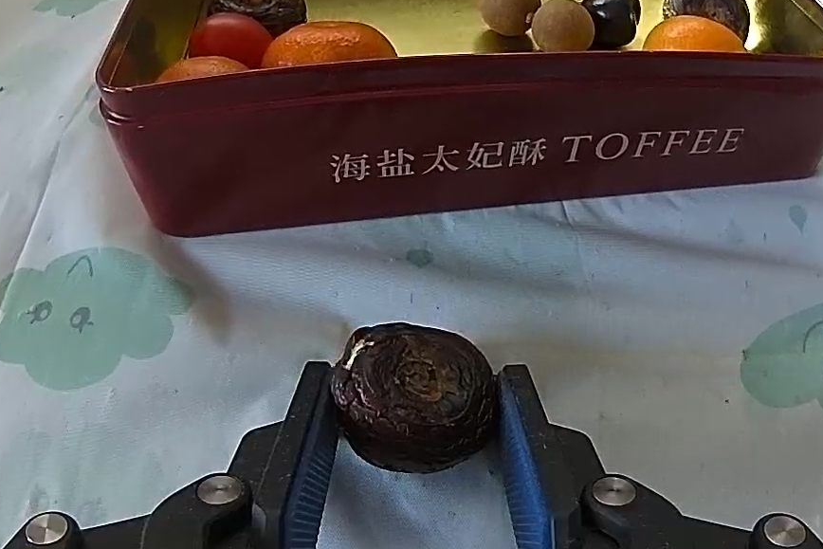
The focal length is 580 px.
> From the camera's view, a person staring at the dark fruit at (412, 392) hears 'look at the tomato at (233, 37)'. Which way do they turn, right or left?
left
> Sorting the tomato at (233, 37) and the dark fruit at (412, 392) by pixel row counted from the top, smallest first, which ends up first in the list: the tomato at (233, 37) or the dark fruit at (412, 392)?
the tomato
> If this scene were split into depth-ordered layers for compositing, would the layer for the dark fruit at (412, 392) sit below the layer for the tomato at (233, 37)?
no
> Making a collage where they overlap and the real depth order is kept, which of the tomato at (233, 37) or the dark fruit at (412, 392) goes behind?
the tomato
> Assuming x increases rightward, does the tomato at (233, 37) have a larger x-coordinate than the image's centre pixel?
no
